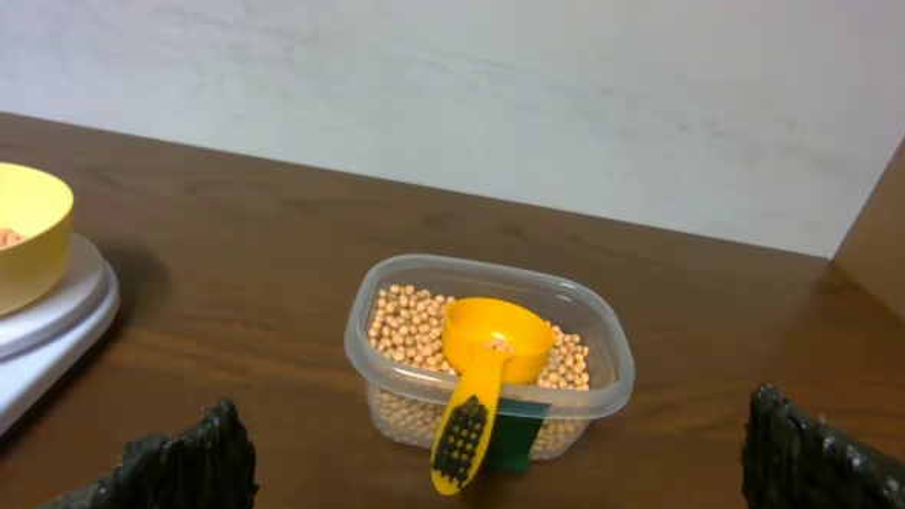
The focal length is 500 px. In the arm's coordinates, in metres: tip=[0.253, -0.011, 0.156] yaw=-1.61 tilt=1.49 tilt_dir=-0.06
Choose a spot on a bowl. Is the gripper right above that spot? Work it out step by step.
Bowl: pixel (36, 193)
Spot straight below the gripper: below the picture
Error right in the picture ≈ -0.257 m
Error up in the picture ≈ 0.210 m
Picture right, in the arm's axes = (cos(yaw), sin(yaw)) = (cos(-1.61), sin(-1.61)) = (-0.039, -0.999)
Picture up, in the arm's axes = (-sin(yaw), cos(yaw)) = (0.999, -0.039)
Move = error right × picture right + error up × picture up = -0.257 × (-0.039, -0.999) + 0.210 × (0.999, -0.039) = (0.220, 0.249) m
Goal = tip + move = (0.253, -0.011) + (0.220, 0.249) = (0.473, 0.238) m
Distance to move = √(0.220² + 0.249²) = 0.332 m
Lined up (within 0.02 m)? 0.332 ≥ 0.02, so no
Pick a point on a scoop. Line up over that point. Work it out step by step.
Scoop: pixel (485, 321)
Spot straight below the gripper: below the picture
Error right in the picture ≈ 0.017 m
Error up in the picture ≈ 0.192 m
Picture right, in the arm's axes = (cos(yaw), sin(yaw)) = (cos(-1.61), sin(-1.61)) = (-0.039, -0.999)
Picture up, in the arm's axes = (-sin(yaw), cos(yaw)) = (0.999, -0.039)
Move = error right × picture right + error up × picture up = 0.017 × (-0.039, -0.999) + 0.192 × (0.999, -0.039) = (0.191, -0.024) m
Goal = tip + move = (0.253, -0.011) + (0.191, -0.024) = (0.444, -0.035) m
Distance to move = √(0.191² + (-0.024)²) = 0.193 m
Already lined up (within 0.02 m)? 0.193 ≥ 0.02, so no
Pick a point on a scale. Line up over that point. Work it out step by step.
Scale: pixel (49, 331)
Spot straight below the gripper: below the picture
Error right in the picture ≈ -0.216 m
Error up in the picture ≈ 0.150 m
Picture right, in the arm's axes = (cos(yaw), sin(yaw)) = (cos(-1.61), sin(-1.61)) = (-0.039, -0.999)
Picture up, in the arm's axes = (-sin(yaw), cos(yaw)) = (0.999, -0.039)
Move = error right × picture right + error up × picture up = -0.216 × (-0.039, -0.999) + 0.150 × (0.999, -0.039) = (0.158, 0.210) m
Goal = tip + move = (0.253, -0.011) + (0.158, 0.210) = (0.411, 0.199) m
Distance to move = √(0.158² + 0.210²) = 0.263 m
Already lined up (within 0.02 m)? 0.263 ≥ 0.02, so no
